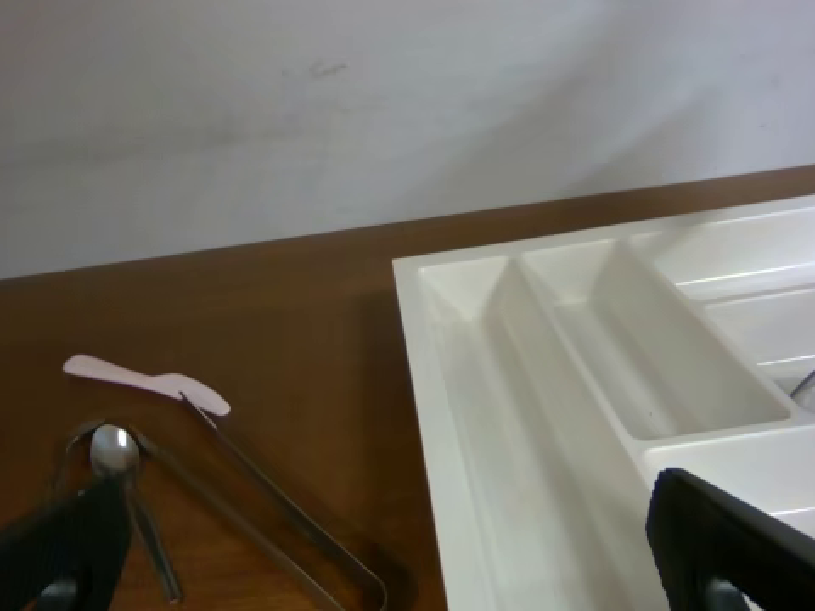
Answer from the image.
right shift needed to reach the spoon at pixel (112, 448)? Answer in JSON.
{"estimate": false}
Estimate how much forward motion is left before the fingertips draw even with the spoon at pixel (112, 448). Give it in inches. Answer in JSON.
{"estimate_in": 7.8}
